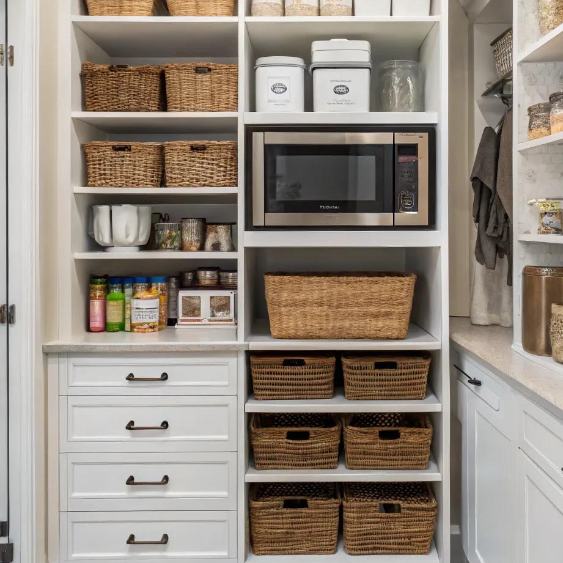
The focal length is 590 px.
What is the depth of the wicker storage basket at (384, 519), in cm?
214.1
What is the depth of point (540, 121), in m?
1.93
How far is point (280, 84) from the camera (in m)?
2.18
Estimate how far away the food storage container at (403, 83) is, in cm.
229.5
